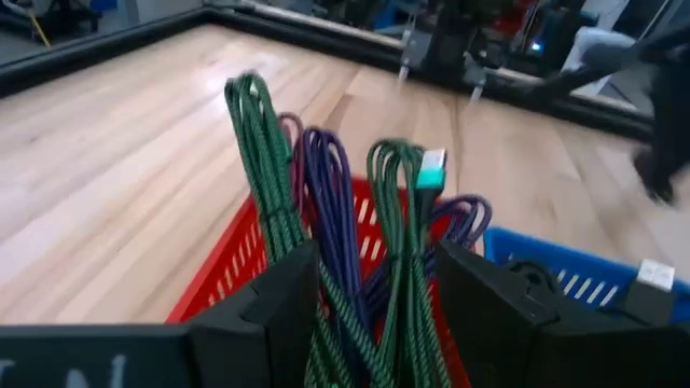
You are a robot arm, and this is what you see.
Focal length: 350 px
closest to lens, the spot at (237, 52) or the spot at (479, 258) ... spot at (479, 258)
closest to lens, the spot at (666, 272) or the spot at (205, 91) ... spot at (666, 272)
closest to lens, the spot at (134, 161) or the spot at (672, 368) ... spot at (672, 368)
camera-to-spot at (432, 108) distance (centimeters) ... 43.9
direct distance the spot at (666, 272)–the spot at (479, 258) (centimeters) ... 13.2
